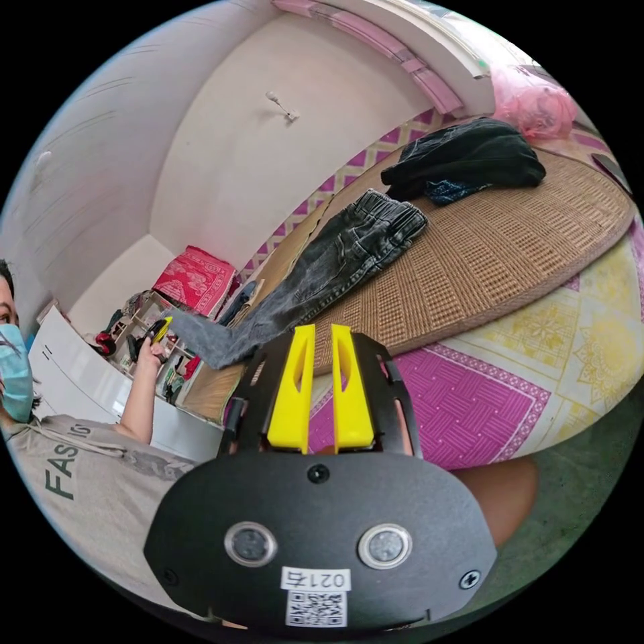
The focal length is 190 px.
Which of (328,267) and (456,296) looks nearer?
(456,296)

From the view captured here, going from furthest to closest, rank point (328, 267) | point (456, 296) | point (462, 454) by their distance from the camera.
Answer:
point (328, 267) → point (456, 296) → point (462, 454)

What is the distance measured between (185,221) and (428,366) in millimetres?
3143

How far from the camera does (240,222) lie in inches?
80.00

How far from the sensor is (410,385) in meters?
0.195

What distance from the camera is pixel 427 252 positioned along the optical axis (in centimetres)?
28.4

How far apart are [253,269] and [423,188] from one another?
258.3cm

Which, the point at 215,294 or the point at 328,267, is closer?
the point at 328,267

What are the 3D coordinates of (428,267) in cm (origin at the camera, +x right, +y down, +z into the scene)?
(16.4, -9.2, 26.4)

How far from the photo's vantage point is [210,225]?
206.7cm

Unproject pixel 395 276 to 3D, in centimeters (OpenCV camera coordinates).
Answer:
(12.4, -8.8, 31.1)

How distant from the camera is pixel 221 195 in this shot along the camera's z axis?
174.6cm

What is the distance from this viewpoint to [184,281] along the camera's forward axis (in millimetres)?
2143

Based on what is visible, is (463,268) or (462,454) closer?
(462,454)

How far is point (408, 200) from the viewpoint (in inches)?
17.24

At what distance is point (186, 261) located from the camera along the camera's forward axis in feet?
7.256

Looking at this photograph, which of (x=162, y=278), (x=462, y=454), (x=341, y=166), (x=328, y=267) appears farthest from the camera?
(x=162, y=278)

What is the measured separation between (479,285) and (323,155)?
1.969 metres

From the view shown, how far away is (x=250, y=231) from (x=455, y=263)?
2.469 meters

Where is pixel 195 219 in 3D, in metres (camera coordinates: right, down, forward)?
(-1.750, -1.464, 1.991)

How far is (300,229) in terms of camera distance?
1.532m

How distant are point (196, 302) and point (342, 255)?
2.472 metres

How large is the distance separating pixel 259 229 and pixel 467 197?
2325mm
